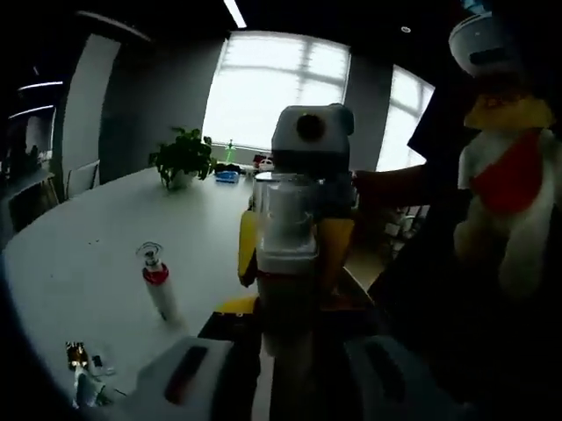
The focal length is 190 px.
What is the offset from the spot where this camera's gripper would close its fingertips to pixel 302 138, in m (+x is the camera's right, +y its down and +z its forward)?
(0.020, -0.119, 0.042)

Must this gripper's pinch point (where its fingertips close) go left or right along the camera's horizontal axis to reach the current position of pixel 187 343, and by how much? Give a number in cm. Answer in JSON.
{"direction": "left", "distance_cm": 3.7}

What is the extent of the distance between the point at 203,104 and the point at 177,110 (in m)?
0.42

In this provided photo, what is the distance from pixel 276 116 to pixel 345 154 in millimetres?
2357

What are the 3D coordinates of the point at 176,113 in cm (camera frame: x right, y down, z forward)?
(-155.1, -139.5, 207.7)

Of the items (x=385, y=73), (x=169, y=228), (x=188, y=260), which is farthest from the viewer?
(x=385, y=73)

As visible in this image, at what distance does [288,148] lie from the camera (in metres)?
0.17

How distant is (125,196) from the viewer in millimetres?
674

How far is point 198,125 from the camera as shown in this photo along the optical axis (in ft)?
7.16

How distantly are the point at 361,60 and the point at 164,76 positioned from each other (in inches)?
115.03

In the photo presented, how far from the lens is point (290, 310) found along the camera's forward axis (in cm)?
8.5

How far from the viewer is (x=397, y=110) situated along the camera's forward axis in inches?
79.31

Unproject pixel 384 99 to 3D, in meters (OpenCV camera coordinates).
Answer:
(1.394, -1.547, 1.971)

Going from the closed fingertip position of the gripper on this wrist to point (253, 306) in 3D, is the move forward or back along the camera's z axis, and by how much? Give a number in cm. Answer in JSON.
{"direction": "back", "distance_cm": 3.2}

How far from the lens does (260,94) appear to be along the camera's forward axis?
6.883 ft

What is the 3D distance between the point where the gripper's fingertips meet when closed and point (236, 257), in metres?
0.41

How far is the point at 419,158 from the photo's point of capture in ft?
7.22

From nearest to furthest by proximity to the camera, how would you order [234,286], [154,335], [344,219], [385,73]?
[344,219]
[154,335]
[234,286]
[385,73]

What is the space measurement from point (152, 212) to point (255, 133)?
77.78 inches

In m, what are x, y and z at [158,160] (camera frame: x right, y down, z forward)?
(-0.687, -0.273, 0.814)

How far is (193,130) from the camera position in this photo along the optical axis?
91.7cm

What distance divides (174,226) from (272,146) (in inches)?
21.73

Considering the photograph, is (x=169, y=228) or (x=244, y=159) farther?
(x=244, y=159)

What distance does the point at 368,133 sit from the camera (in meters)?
2.16

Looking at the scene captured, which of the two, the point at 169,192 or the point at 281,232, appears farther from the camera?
the point at 169,192

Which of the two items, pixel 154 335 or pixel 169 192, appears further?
pixel 169 192

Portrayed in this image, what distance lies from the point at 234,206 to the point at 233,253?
14.20 inches
